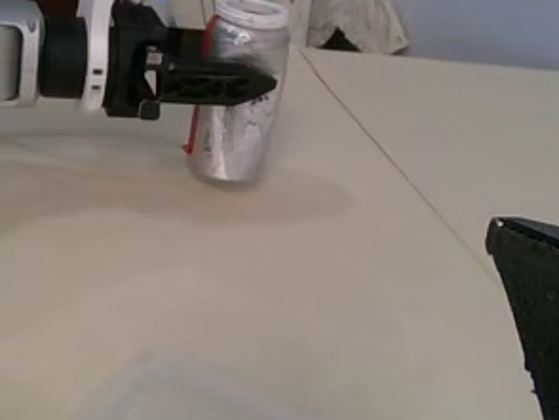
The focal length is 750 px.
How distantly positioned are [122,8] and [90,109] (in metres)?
0.06

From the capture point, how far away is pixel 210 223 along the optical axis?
46.8cm

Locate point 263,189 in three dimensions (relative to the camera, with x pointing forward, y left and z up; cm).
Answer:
(51.7, 1.2, 1.5)

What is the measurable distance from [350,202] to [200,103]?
0.482 feet

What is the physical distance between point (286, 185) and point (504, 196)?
176mm

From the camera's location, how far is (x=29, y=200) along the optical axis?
17.36 inches

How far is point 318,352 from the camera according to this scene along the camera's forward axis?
15.25 inches

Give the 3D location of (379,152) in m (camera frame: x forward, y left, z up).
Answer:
(0.607, -0.078, 0.046)

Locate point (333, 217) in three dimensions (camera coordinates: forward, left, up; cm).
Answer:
(50.9, -3.5, -0.4)

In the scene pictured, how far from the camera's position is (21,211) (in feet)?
1.41

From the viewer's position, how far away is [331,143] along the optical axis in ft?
1.99

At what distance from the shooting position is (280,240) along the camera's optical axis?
469 mm

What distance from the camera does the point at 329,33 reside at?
127.8 cm

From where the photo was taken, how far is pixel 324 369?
37.8 cm

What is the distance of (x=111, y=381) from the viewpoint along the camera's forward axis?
0.34m
